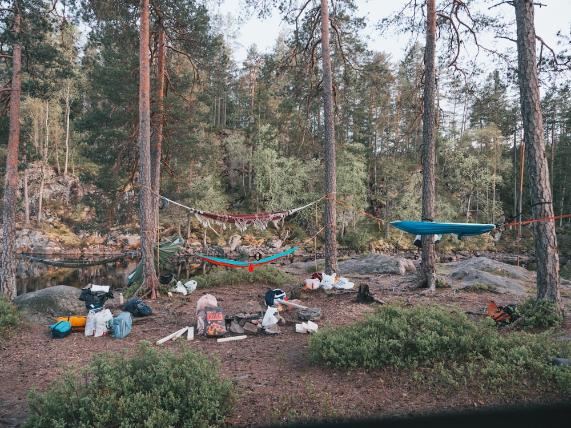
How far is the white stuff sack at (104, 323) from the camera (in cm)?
419.5
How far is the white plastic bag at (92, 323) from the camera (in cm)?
418.8
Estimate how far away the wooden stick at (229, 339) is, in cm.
396.9
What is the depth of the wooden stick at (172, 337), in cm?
393.5
